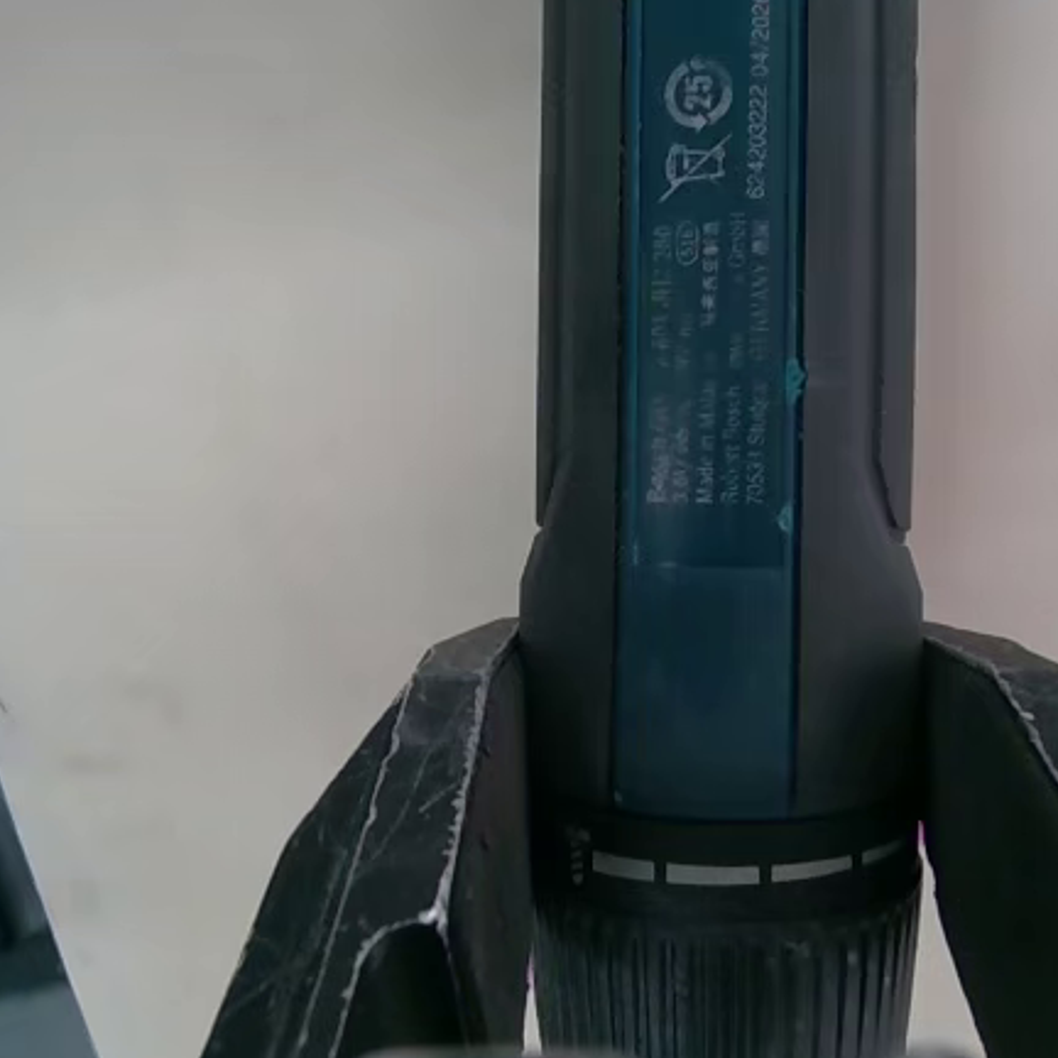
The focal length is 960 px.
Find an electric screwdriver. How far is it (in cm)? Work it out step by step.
Pixel: (726, 606)
Edge pixels: (535, 543), (904, 543)
Size in pixels = 904 - 535 = 369 px
Real size ≈ 3.2 cm
Distance = focal length * real size / size in pixels = 960 * 3.2 / 369 = 8.3 cm
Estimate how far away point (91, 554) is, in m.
0.13
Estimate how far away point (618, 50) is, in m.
0.08
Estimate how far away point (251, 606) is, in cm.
12.9
